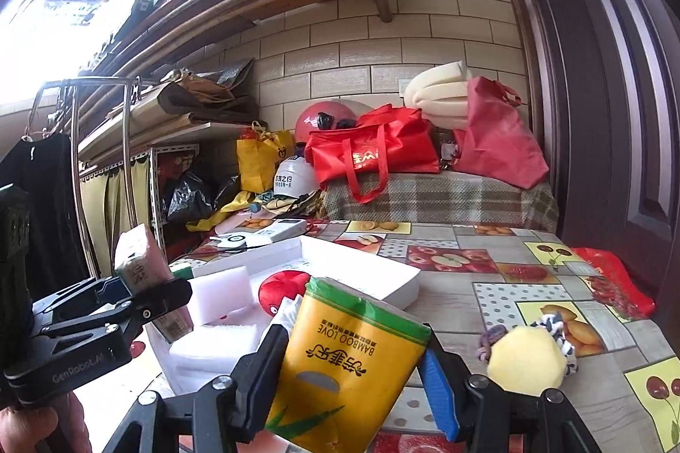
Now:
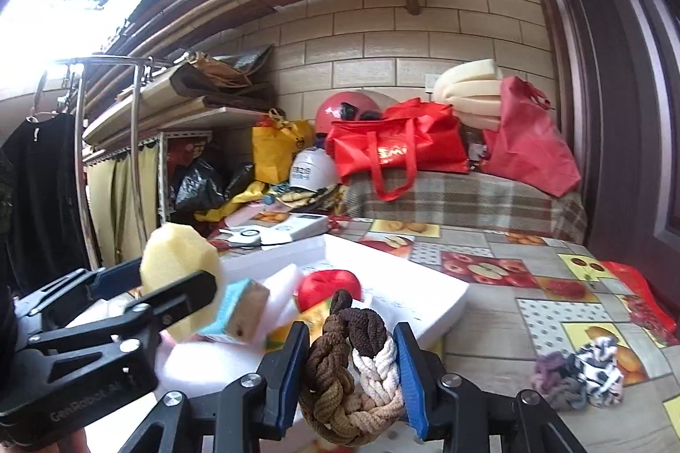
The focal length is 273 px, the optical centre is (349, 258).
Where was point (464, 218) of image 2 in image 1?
[437, 215]
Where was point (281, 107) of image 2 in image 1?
[263, 118]
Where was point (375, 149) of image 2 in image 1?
[350, 155]
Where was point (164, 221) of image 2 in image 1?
[158, 232]
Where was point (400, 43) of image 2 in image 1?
[374, 51]
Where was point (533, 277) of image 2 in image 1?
[494, 264]
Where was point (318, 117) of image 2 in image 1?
[298, 127]
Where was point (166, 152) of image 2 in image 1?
[156, 166]
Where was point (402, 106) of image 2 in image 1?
[374, 112]
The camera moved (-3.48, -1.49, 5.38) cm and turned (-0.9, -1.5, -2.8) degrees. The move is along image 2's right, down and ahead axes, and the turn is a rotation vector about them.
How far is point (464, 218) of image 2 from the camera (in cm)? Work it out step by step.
Same point in image 1: (437, 215)
Lens distortion: too large to triangulate
Depth by eye: about 70.3 cm
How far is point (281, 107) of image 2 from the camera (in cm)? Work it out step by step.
Same point in image 1: (263, 118)
Lens distortion: too large to triangulate
Depth by eye: about 108.8 cm
